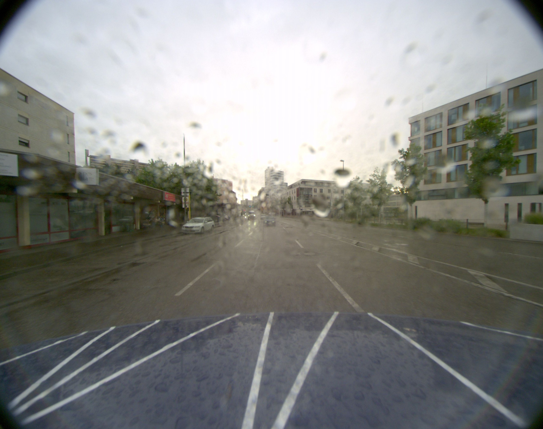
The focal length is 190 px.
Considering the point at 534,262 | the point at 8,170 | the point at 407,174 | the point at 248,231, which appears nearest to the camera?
the point at 534,262

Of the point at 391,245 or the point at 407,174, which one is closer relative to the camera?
the point at 391,245

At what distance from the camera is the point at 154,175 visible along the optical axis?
30.9m

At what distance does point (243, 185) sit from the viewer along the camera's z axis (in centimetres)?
5204

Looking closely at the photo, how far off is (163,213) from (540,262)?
1214 inches

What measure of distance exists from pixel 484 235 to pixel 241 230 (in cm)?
1821

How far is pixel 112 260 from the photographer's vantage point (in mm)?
7758

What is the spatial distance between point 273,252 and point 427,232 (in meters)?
12.2

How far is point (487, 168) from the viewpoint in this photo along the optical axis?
1085cm

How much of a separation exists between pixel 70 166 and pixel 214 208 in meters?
42.0

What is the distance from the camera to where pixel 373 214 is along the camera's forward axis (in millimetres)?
55441

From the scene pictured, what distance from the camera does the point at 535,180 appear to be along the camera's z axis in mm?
25644

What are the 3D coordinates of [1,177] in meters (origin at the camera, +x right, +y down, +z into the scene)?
(-9.56, -1.38, 6.74)

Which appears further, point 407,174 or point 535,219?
point 407,174

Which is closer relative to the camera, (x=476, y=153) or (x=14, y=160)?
(x=14, y=160)

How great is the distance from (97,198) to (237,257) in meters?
13.0

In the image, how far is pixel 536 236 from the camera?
855cm

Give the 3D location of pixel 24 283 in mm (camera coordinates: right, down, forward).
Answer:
(-6714, 1820, 5163)

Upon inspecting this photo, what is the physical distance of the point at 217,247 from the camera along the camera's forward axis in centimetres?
1071

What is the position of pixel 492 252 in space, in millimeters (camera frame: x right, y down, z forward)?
(8531, 1376, 7384)

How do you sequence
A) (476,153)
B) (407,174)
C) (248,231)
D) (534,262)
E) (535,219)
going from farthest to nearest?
1. (248,231)
2. (407,174)
3. (476,153)
4. (535,219)
5. (534,262)

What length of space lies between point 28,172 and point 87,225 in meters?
6.95

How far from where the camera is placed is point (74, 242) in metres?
11.5
